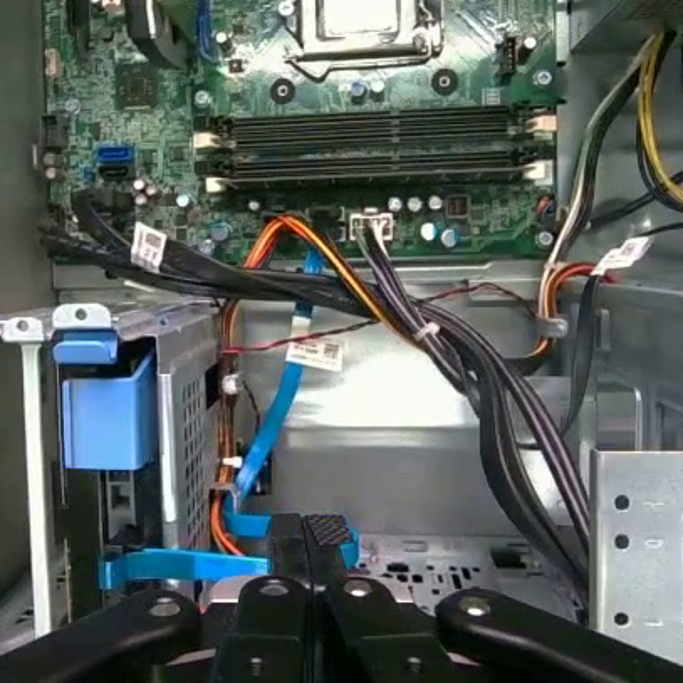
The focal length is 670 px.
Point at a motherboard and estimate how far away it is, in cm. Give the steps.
Location: (326, 49)
Endpoints: (46, 69), (557, 69)
Size in pixels = 557 - 46 = 511 px
Actual size ~ 24.3 cm
Distance from the camera = focal length * actual size / size in pixels = 670 * 24.3 / 511 = 31.9 cm
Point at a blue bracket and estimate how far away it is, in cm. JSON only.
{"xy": [151, 564], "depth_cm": 18.6}
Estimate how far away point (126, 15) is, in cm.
25.8
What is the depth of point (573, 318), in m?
0.276
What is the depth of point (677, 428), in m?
0.195
